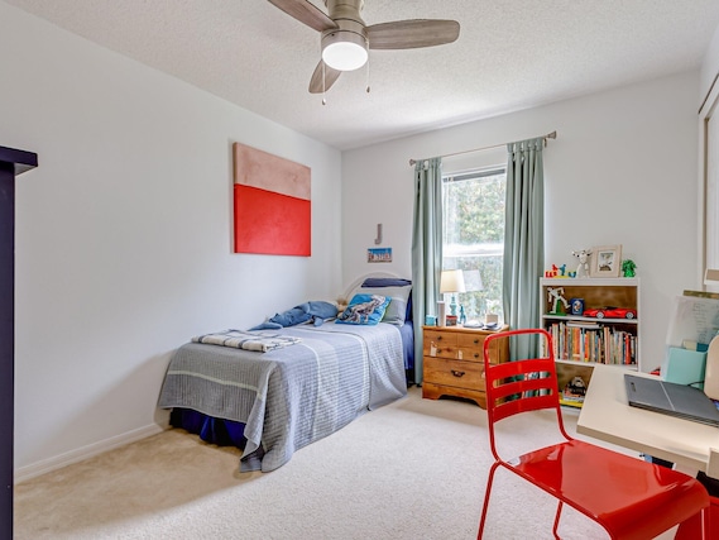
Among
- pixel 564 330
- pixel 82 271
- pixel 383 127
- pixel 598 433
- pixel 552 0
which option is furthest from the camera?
pixel 383 127

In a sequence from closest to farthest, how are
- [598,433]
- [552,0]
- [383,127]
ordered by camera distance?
1. [598,433]
2. [552,0]
3. [383,127]

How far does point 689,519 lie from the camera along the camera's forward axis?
1153 millimetres

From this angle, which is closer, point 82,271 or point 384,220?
point 82,271

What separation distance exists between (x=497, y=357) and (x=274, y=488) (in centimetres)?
199

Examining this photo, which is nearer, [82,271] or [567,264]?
[82,271]

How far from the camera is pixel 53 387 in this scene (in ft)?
7.79

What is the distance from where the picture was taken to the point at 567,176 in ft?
10.6

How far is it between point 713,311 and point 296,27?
8.08ft

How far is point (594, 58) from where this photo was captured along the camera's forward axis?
2.59 m

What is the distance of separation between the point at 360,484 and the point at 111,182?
245 centimetres

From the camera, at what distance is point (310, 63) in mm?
2701

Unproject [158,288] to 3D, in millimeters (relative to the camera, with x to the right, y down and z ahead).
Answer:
(-1458, 138, 2891)

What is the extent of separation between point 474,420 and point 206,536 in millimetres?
1979

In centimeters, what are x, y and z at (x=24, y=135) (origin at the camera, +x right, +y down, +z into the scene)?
(-188, -75, 226)

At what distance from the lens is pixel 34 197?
7.54 ft

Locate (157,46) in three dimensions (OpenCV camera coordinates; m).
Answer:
(-1.29, -1.44, 2.55)

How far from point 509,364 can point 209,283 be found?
8.23ft

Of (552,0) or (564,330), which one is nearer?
(552,0)

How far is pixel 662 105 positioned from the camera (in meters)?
2.83

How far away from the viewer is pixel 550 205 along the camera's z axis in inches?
131

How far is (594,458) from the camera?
1383mm

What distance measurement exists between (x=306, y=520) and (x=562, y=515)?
119 cm
